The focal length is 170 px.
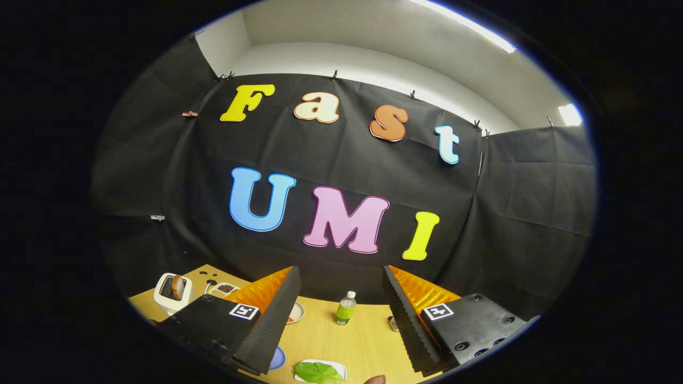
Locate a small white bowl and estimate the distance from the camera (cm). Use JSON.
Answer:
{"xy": [295, 313], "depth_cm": 55.4}

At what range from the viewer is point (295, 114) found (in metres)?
0.775

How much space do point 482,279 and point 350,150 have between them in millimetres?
1250

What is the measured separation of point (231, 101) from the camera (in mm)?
731

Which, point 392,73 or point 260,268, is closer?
point 260,268

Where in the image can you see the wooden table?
(367,330)

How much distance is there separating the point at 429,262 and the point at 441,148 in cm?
73.6

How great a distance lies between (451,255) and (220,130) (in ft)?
5.195

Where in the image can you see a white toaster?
(167, 296)

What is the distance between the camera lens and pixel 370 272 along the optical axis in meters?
0.789

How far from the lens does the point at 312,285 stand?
760mm

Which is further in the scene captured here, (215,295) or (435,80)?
(435,80)

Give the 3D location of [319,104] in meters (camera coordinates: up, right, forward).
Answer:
(0.569, -0.142, 0.789)

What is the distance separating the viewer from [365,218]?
2.588 feet

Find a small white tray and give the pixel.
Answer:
(338, 366)

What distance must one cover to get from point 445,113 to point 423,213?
0.748 m

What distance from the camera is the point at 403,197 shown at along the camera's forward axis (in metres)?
0.812

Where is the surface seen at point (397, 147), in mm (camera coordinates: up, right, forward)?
(297, 258, 817)

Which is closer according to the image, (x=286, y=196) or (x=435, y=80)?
(x=286, y=196)

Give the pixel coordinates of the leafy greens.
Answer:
(318, 372)

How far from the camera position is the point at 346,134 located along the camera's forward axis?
791 mm

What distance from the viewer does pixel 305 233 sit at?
2.510 ft

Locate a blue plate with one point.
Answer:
(277, 359)
